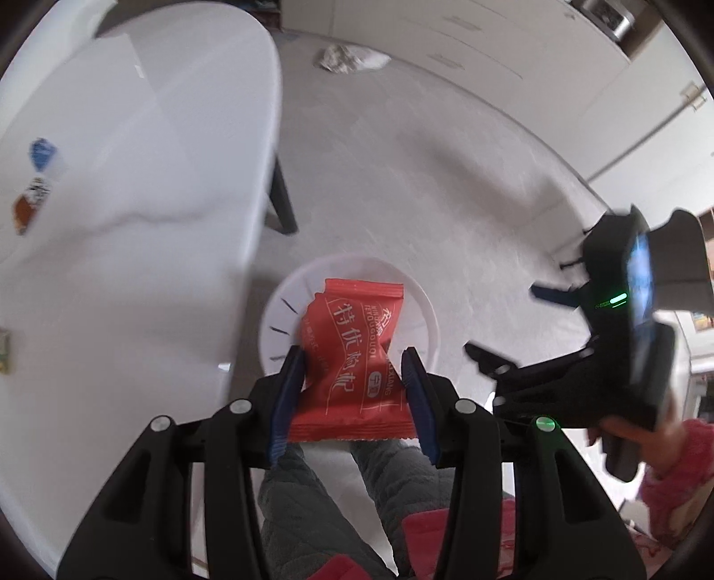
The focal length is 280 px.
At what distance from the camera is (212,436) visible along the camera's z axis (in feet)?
0.20

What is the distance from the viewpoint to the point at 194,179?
155mm

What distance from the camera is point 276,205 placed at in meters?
0.69

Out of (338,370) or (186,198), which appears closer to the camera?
(338,370)

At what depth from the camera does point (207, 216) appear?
0.15m

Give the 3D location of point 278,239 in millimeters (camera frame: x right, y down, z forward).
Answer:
(-254, -178, 908)

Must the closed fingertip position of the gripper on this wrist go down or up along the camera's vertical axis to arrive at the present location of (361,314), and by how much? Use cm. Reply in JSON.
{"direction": "up", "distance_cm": 2.4}

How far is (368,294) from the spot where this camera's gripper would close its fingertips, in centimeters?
3.4

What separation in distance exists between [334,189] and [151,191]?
881 millimetres

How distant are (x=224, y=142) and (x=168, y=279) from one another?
0.10 m

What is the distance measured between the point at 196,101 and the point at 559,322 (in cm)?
138.7

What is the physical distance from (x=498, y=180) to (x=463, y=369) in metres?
0.89

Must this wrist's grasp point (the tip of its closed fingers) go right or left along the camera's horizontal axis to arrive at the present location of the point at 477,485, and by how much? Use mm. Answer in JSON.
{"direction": "right", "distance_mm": 29}

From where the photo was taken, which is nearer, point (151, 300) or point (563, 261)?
point (151, 300)

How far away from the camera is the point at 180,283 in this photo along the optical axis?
140 mm

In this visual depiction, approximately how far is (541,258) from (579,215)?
1.905 feet

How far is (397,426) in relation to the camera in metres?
0.10

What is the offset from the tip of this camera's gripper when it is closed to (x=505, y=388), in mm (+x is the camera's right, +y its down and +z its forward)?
(92, 24, 9)

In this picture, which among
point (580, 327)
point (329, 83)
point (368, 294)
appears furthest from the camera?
point (329, 83)

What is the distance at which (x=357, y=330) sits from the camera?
4.68 inches

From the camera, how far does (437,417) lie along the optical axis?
74mm

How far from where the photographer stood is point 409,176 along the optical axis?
102.9cm

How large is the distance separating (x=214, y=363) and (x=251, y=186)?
0.11 metres

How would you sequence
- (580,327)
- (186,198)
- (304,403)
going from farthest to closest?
1. (580,327)
2. (186,198)
3. (304,403)

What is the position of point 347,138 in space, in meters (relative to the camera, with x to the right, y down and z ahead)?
(-0.021, -0.644, 1.037)

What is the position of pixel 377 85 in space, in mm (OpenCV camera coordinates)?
(134, -1081, 1148)
